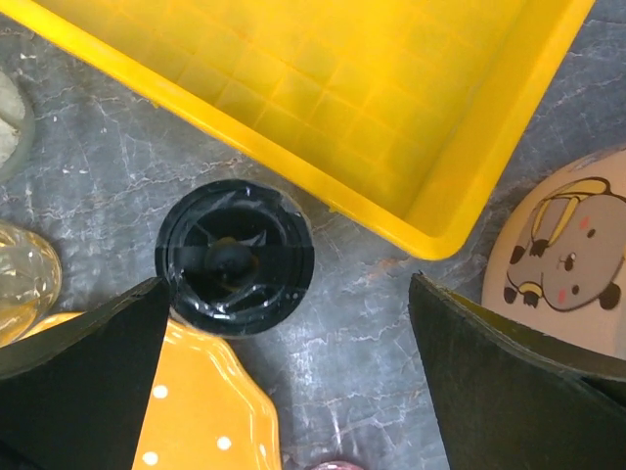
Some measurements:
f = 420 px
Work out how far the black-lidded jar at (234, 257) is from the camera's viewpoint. 15.6 centimeters.
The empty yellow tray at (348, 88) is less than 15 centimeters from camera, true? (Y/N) N.
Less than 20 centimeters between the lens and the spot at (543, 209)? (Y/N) N.
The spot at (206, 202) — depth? 15.8 centimeters.
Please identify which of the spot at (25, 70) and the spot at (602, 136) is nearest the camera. The spot at (25, 70).
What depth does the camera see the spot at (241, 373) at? 24.5 centimeters.
